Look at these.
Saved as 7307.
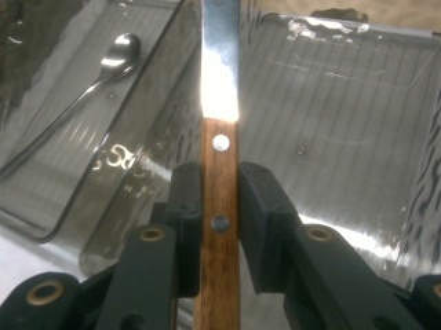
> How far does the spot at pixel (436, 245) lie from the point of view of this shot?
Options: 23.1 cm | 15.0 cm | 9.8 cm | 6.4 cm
15.0 cm
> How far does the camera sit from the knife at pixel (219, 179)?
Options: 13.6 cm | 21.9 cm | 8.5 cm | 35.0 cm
8.5 cm
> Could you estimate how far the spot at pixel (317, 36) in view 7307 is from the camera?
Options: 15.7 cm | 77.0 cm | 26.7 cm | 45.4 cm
26.7 cm
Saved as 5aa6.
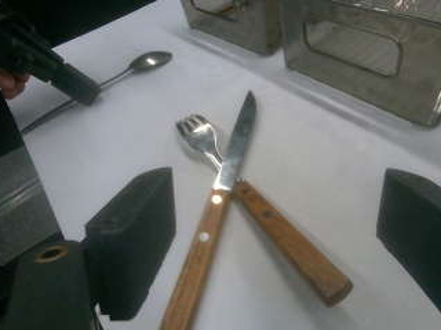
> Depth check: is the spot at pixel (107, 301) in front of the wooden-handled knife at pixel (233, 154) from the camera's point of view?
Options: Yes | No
Yes
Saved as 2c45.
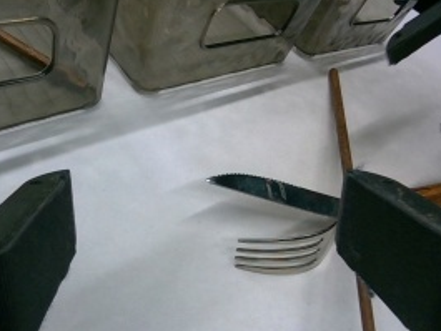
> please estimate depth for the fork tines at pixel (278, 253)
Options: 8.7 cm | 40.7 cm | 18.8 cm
18.8 cm
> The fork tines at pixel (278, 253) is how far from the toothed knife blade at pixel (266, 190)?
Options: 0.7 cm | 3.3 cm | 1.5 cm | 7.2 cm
3.3 cm
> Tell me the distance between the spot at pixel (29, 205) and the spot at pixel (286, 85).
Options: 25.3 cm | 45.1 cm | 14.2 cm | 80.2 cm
25.3 cm
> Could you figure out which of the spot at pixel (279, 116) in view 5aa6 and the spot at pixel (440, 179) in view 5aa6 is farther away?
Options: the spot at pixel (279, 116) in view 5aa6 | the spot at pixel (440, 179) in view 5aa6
the spot at pixel (279, 116) in view 5aa6
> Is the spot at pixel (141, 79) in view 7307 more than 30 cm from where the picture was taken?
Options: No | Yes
No
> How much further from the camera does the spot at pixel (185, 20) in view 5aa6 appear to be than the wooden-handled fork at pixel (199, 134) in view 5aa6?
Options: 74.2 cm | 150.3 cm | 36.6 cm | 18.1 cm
18.1 cm
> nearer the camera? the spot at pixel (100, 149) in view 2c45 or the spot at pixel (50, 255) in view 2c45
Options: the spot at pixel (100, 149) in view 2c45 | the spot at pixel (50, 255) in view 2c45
the spot at pixel (50, 255) in view 2c45
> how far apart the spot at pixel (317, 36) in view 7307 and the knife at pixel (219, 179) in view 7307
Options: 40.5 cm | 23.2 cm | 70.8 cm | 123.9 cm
23.2 cm
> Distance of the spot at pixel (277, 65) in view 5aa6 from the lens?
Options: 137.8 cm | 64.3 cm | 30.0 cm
30.0 cm
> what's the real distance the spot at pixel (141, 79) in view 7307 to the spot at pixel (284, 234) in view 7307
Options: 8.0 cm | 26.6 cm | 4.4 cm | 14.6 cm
14.6 cm
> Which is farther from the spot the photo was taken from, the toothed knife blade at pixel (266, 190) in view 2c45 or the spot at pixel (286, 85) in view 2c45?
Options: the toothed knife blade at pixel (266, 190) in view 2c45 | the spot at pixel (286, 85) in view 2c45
the spot at pixel (286, 85) in view 2c45
